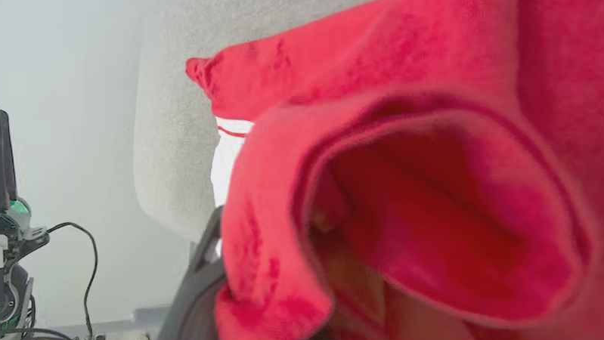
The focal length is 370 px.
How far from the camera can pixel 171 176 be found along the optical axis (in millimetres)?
450

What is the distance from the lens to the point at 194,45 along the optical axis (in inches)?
16.27

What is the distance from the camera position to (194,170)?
0.390 m

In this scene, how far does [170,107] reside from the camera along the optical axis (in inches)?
18.20

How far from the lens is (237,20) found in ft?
1.104

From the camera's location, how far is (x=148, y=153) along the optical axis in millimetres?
530

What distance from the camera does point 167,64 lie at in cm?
48.6
